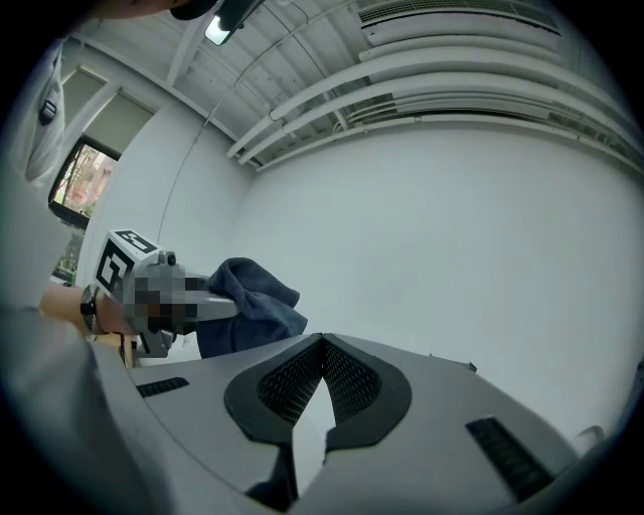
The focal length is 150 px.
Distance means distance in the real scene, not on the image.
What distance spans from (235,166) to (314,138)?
1056mm

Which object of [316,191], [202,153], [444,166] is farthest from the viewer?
[202,153]

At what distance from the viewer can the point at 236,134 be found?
52.12 inches

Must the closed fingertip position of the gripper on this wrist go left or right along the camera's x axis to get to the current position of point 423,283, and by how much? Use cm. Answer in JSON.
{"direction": "right", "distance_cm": 41.5}

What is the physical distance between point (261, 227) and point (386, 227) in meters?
1.078

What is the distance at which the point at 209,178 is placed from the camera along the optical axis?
1.384m

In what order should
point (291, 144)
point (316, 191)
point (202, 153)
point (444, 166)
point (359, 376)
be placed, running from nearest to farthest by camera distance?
point (359, 376), point (444, 166), point (316, 191), point (202, 153), point (291, 144)

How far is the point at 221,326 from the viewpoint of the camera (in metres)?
0.160

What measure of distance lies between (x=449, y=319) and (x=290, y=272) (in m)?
0.869

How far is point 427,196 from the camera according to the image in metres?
0.653

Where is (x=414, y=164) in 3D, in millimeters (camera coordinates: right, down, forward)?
(529, -577, 736)

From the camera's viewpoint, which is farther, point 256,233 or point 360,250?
point 256,233

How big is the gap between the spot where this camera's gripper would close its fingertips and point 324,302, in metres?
0.683

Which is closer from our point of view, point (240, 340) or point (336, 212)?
point (240, 340)

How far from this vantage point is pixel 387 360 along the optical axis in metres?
0.067

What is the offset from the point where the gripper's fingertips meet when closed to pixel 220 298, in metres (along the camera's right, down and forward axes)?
(-0.114, -0.010, 0.048)

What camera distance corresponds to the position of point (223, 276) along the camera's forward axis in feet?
0.520

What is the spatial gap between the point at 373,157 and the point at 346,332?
1.102 metres

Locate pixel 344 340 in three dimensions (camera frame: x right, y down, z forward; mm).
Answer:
(13, 52, 93)

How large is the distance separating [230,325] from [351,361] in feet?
0.526

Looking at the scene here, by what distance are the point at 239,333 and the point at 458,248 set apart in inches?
30.46

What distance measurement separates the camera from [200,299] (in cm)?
13.9

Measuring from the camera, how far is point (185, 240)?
4.202 feet

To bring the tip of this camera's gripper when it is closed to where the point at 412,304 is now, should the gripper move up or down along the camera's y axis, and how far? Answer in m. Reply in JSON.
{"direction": "down", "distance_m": 0.123}

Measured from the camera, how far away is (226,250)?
1.570 metres

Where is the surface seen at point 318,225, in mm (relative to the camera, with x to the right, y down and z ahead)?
(-41, -229, 956)

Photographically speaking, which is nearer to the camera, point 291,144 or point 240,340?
point 240,340
